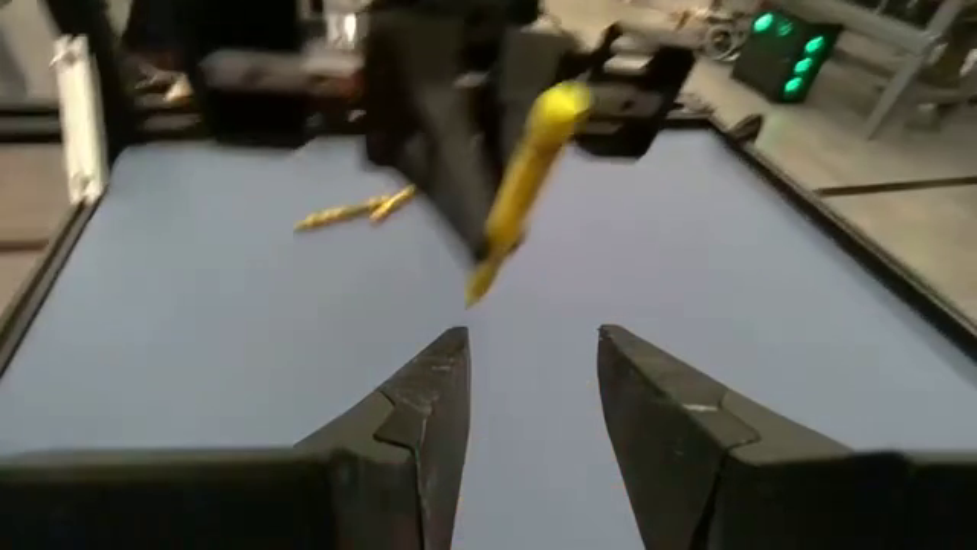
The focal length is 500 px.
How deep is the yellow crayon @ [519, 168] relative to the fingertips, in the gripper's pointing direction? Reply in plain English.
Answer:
It's 2.2 centimeters.
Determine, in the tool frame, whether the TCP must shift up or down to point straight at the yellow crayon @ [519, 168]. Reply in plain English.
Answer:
Shift up.
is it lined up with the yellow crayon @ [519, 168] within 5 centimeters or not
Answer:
Yes.
